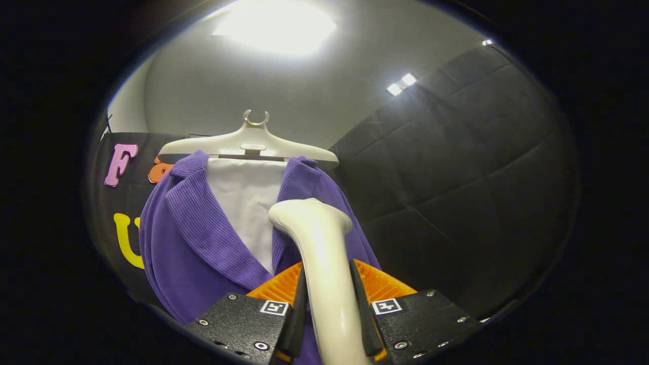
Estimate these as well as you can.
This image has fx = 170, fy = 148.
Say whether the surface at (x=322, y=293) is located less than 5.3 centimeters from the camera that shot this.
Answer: No
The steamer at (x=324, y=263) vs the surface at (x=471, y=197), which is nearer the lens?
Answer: The steamer at (x=324, y=263).
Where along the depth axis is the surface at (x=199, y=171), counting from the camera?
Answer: 17.3 centimeters.
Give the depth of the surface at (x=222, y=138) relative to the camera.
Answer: 25.3 centimeters from the camera.
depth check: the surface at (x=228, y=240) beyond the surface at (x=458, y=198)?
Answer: No
